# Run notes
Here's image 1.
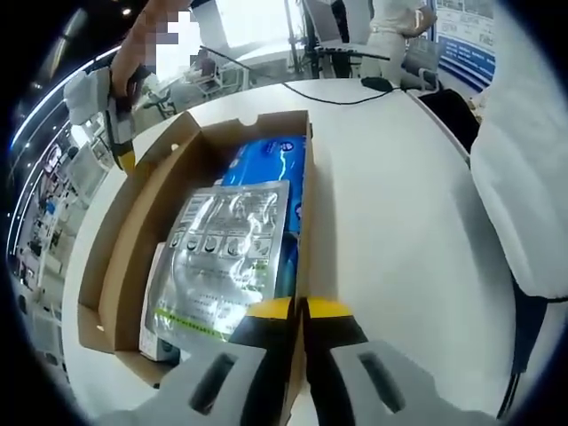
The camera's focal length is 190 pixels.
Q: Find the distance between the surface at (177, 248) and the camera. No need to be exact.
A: Roughly 15 cm
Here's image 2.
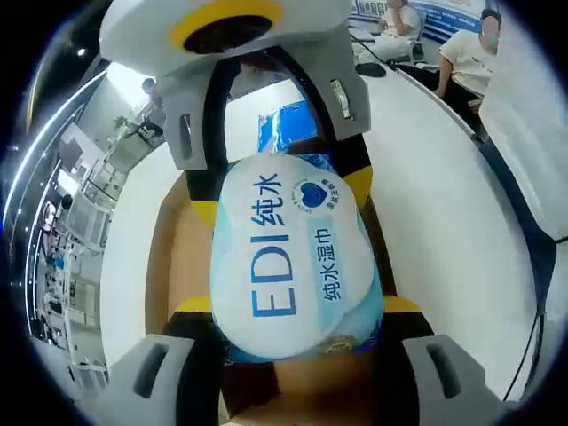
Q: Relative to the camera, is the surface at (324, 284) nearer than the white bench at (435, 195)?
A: Yes
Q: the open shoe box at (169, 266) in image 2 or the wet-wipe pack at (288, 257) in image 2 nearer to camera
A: The wet-wipe pack
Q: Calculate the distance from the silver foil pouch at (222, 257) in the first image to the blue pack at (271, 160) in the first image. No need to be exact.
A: Roughly 11 cm
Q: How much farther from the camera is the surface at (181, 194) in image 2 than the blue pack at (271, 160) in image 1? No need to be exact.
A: 6 cm
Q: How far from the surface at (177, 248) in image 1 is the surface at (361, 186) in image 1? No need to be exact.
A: Roughly 23 cm
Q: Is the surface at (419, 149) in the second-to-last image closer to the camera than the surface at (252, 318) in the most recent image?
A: No
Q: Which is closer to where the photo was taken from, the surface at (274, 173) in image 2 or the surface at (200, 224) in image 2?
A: The surface at (274, 173) in image 2
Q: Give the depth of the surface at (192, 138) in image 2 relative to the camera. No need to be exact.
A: Roughly 8 cm
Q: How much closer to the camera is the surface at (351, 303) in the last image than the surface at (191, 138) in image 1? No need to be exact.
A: 14 cm
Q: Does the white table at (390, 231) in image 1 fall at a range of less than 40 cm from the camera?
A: Yes
